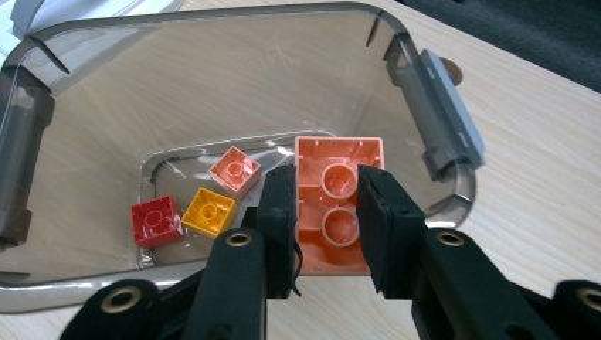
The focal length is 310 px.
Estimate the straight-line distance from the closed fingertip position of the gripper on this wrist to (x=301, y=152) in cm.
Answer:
1.8

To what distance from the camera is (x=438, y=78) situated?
0.645 feet

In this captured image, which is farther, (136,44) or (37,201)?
(136,44)

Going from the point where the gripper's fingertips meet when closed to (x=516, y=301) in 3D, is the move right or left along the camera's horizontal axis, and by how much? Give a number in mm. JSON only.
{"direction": "right", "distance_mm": 29}

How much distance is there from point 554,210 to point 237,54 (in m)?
0.322

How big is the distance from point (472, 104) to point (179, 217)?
1.074ft

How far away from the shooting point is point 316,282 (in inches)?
9.87

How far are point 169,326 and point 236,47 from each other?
203mm

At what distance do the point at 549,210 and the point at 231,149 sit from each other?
303mm

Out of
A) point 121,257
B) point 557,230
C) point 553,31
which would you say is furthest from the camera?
point 553,31

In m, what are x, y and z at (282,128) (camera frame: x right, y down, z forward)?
(-0.017, -0.042, 0.311)

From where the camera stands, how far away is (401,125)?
20.8cm

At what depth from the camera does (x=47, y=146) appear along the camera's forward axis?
185mm

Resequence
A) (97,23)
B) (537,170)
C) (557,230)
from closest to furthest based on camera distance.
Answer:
(97,23), (557,230), (537,170)

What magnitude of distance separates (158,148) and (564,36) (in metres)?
1.822

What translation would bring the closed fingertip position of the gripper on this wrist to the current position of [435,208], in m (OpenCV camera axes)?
(0.059, 0.013, 0.041)

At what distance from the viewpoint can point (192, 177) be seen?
0.928 ft

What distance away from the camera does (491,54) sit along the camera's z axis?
38.2cm

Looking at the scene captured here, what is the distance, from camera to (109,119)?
0.812 ft

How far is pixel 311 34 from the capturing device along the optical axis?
221 millimetres

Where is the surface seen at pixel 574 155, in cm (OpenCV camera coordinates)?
(28.9, -1.5, 32.2)

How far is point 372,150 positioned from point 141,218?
0.656 feet

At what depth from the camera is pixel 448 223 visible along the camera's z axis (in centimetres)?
14.3

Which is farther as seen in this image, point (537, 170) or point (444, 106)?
point (537, 170)

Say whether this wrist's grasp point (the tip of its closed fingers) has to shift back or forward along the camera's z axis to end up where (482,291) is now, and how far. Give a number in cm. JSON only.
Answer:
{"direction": "back", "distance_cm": 5.8}

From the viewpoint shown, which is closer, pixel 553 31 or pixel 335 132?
pixel 335 132

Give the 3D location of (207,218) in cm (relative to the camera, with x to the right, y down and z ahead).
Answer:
(-7.2, 3.9, 24.2)
